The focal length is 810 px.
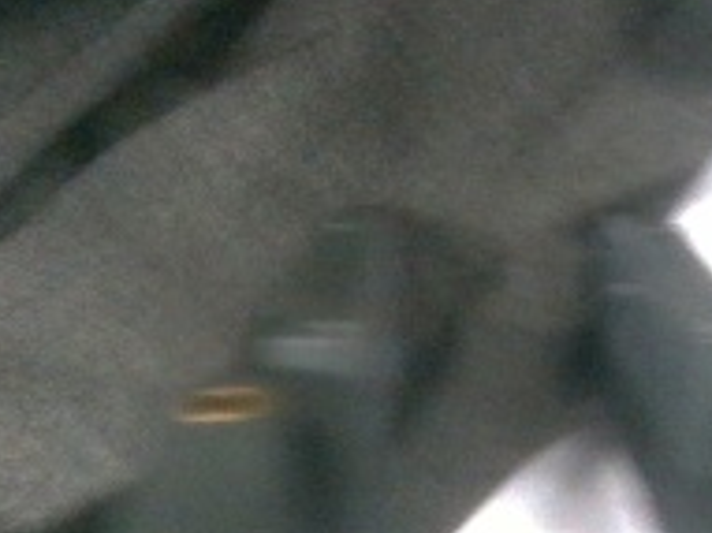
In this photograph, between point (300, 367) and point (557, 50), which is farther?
point (557, 50)

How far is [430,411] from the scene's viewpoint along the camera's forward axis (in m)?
0.101

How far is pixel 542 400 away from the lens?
0.101 metres

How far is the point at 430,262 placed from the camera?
10.7 cm

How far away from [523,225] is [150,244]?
0.054 meters

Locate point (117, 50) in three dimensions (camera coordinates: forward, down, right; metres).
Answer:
(0.140, -0.037, -0.041)

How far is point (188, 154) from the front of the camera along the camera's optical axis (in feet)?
0.397

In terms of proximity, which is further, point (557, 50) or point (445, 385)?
point (557, 50)

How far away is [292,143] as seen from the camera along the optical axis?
0.119 meters

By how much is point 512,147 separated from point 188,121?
49 millimetres

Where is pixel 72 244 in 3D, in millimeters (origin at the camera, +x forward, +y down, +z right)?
(124, -4, -42)

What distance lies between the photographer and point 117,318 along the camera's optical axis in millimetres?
116

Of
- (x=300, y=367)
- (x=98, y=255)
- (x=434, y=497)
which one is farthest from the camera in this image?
(x=98, y=255)

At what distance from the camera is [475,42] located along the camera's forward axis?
0.129m

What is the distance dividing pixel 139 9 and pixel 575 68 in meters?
0.077

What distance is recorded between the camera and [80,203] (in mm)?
128

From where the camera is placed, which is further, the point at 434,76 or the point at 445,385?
the point at 434,76

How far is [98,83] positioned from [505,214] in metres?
0.074

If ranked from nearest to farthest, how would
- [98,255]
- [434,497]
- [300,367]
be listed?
1. [300,367]
2. [434,497]
3. [98,255]

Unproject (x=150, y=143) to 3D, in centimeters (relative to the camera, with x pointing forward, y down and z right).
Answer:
(12.5, -1.9, -3.1)

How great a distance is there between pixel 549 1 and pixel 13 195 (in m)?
0.094

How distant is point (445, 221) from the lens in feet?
0.362

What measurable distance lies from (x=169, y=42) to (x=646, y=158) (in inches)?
3.28
